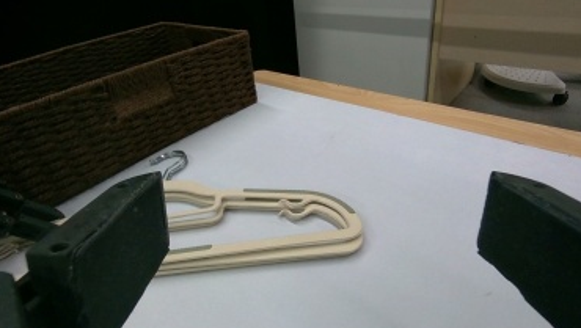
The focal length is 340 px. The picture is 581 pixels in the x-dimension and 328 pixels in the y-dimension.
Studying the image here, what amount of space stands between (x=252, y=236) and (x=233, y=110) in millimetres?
281

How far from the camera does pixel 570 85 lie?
1696 millimetres

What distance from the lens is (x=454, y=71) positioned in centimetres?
163.2

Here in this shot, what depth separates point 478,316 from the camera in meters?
0.235

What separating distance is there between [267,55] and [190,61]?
48.95 inches

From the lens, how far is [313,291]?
10.62 inches

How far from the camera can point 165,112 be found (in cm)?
47.1

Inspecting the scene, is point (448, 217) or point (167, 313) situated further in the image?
point (448, 217)

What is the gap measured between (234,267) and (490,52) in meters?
1.382

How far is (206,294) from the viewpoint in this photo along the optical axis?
0.920 ft

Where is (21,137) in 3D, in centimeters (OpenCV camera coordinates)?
(-28.7, -2.9, 36.2)

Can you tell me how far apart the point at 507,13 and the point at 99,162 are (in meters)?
1.368

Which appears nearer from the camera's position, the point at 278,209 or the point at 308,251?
the point at 308,251

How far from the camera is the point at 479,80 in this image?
1881 mm

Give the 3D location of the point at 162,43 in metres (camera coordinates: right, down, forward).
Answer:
(-0.258, -0.244, 0.686)

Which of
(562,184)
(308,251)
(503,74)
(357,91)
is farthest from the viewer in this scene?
(503,74)

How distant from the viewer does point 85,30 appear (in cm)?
109.6

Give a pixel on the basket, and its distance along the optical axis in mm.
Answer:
[107, 107], 414 mm

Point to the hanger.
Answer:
(274,231)
